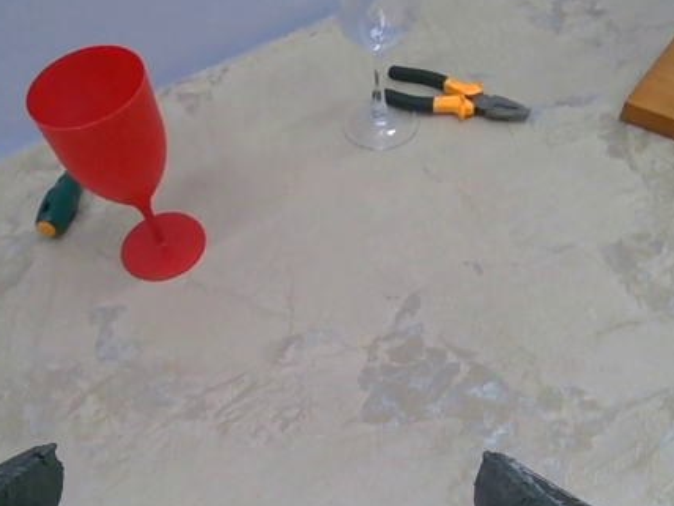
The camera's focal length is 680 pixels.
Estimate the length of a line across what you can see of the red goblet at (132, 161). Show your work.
Physical size ≈ 18.3 cm
Endpoints: (66, 56), (195, 263)
Apparent size = √((195 − 66)² + (263 − 56)²) = 244 px
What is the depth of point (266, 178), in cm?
61.1
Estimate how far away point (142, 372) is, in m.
0.518
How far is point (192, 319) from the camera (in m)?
0.539
